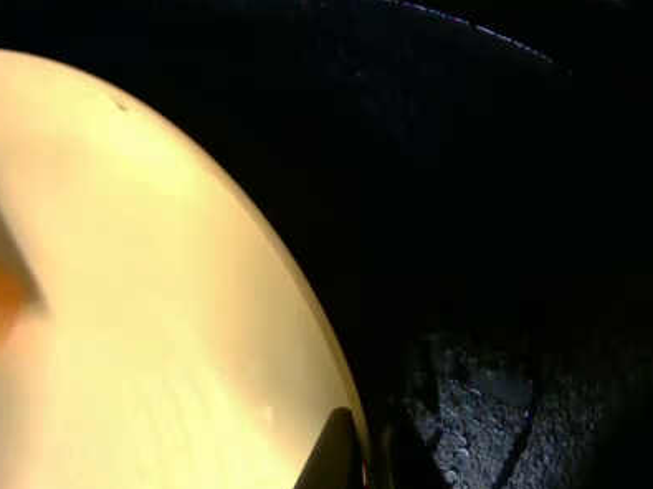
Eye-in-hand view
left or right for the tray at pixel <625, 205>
Right
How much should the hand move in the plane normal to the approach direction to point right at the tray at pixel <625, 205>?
Right 2.3in; up 1.3in
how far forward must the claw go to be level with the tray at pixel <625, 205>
1.5in
